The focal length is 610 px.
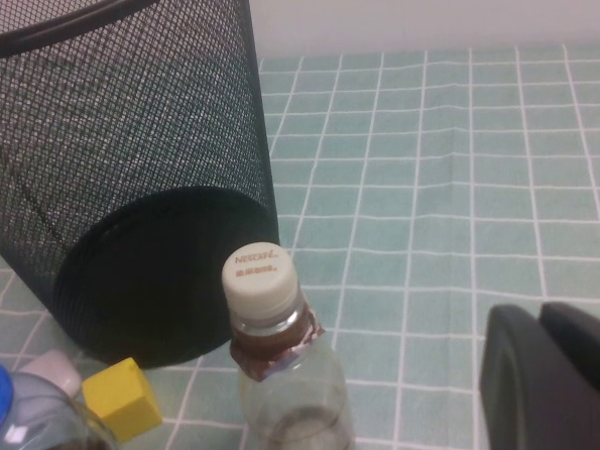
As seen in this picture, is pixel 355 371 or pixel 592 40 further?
pixel 592 40

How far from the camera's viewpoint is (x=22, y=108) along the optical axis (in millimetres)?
323

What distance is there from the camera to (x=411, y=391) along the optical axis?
0.44m

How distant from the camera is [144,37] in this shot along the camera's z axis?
1.076ft

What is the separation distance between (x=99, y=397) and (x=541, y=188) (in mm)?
417

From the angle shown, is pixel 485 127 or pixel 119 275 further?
pixel 485 127

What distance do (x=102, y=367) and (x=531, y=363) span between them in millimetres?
456

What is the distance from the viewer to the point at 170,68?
0.35m

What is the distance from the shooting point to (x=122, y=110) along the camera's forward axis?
0.35m

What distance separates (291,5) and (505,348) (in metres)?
0.73

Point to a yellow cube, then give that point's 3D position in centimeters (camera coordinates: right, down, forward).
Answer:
(124, 397), at (-11.9, 11.7, 41.7)

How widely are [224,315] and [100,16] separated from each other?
0.24 metres

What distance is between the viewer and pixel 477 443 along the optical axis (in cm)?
40.1

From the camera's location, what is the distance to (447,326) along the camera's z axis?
1.553 feet

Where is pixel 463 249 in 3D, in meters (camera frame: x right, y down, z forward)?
(0.141, 0.021, 0.528)

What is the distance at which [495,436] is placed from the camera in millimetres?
110

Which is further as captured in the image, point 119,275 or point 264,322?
point 119,275

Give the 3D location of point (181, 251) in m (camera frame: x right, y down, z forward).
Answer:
(-0.082, 0.018, 0.420)
